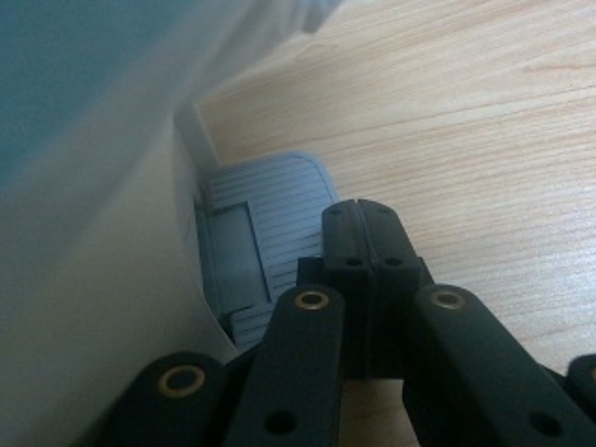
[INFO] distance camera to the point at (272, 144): 172 millimeters
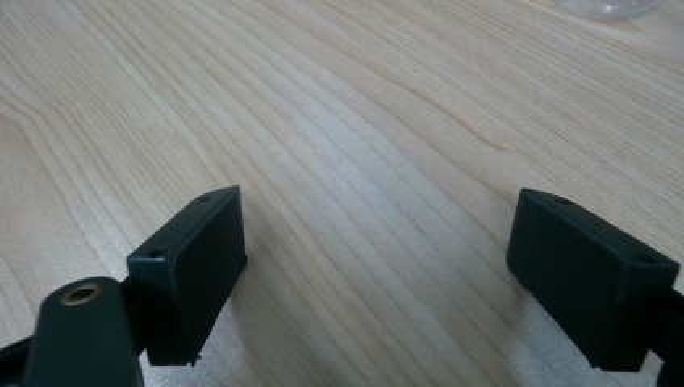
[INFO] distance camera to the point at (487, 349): 92 millimeters
